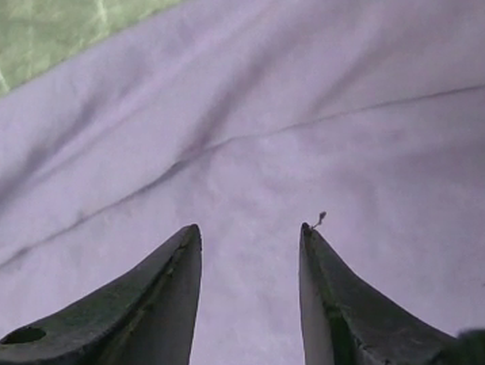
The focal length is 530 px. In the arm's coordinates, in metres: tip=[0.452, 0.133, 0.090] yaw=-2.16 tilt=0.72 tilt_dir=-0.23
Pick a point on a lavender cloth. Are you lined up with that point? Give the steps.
Lavender cloth: at (432, 75)
Where the gripper would land if it went straight down: (309, 183)
Offset right in the image ~ 0.045 m
Offset up in the image ~ 0.044 m
Image right, in the arm's axes = (cos(yaw), sin(yaw)) = (cos(-2.16), sin(-2.16)) = (-0.556, -0.831)
Image up, in the arm's axes = (-sin(yaw), cos(yaw)) = (0.831, -0.556)
Move = offset right * image right + offset up * image up = 0.045 * (-0.556, -0.831) + 0.044 * (0.831, -0.556) = (0.012, -0.062) m
Target = tip + move = (0.452, 0.133) + (0.012, -0.062) = (0.464, 0.071) m
Length of the move = sqrt(0.012**2 + (-0.062)**2) = 0.063 m
Lined up (within 0.02 m)? 0.063 >= 0.02, so no
